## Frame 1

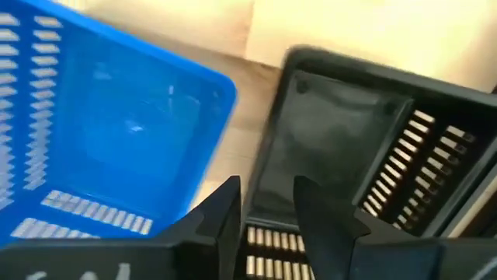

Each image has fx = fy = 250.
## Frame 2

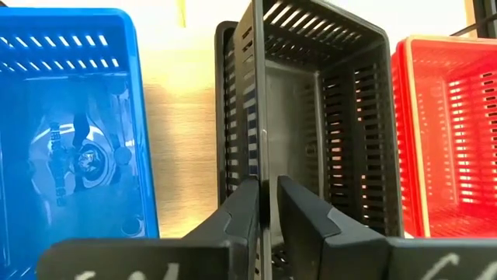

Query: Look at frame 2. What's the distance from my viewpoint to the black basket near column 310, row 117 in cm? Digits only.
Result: 21.5
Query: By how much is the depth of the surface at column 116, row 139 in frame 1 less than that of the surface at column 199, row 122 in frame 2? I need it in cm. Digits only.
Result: 3.8
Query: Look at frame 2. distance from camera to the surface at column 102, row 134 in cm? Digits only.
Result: 18.5
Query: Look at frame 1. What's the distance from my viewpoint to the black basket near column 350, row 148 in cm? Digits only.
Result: 17.2
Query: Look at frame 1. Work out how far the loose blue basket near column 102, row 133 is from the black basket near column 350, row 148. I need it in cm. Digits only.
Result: 16.8
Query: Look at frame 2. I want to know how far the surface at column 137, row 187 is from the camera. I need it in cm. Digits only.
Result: 18.8
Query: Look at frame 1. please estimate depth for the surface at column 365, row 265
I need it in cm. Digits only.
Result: 5.5
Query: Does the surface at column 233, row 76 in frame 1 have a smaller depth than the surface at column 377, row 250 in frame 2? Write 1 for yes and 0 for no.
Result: 0
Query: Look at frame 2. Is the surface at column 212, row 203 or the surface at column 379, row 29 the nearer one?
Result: surface at column 379, row 29
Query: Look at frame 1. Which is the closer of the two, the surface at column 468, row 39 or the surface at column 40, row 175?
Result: surface at column 468, row 39
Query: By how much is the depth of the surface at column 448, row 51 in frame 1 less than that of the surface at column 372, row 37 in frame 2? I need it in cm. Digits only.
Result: 2.8
